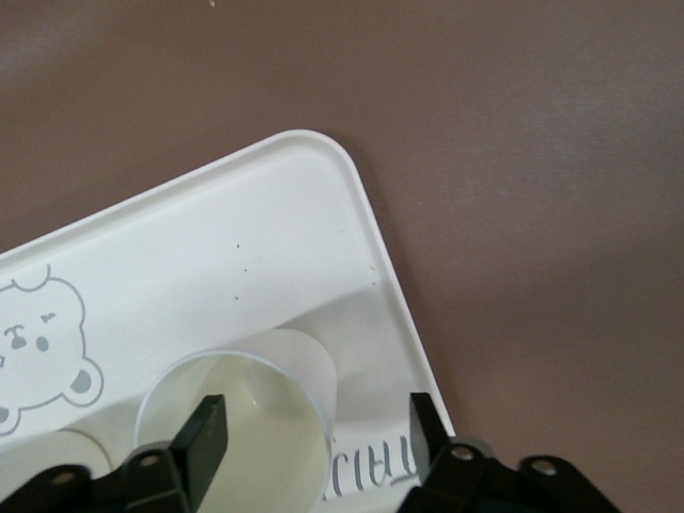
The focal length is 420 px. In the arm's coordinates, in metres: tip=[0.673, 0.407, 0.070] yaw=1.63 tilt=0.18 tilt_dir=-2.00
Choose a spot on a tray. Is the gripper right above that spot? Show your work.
Tray: at (262, 241)
Where the gripper would land: (325, 393)
Error right in the image ≈ -0.045 m
Error up in the image ≈ 0.068 m
Image right, in the arm's axes = (cos(yaw), sin(yaw)) = (cos(1.63), sin(1.63)) = (-0.059, 0.998)
Image up, in the arm's axes = (-sin(yaw), cos(yaw)) = (-0.998, -0.059)
Move = error right × image right + error up × image up = -0.045 × (-0.059, 0.998) + 0.068 × (-0.998, -0.059) = (-0.065, -0.049) m
Target = tip + move = (0.673, 0.407) + (-0.065, -0.049) = (0.608, 0.358) m
Length of the move = √((-0.065)² + (-0.049)²) = 0.081 m
Lined up (within 0.02 m)? 0.081 ≥ 0.02, so no
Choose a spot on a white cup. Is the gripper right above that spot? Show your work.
White cup: at (283, 405)
Where the gripper would land: (325, 393)
Error right in the image ≈ -0.030 m
Error up in the image ≈ -0.021 m
Image right, in the arm's axes = (cos(yaw), sin(yaw)) = (cos(1.63), sin(1.63)) = (-0.059, 0.998)
Image up, in the arm's axes = (-sin(yaw), cos(yaw)) = (-0.998, -0.059)
Move = error right × image right + error up × image up = -0.030 × (-0.059, 0.998) + (-0.021) × (-0.998, -0.059) = (0.023, -0.029) m
Target = tip + move = (0.673, 0.407) + (0.023, -0.029) = (0.696, 0.378) m
Length of the move = √(0.023² + (-0.029)²) = 0.037 m
Lined up (within 0.02 m)? 0.037 ≥ 0.02, so no
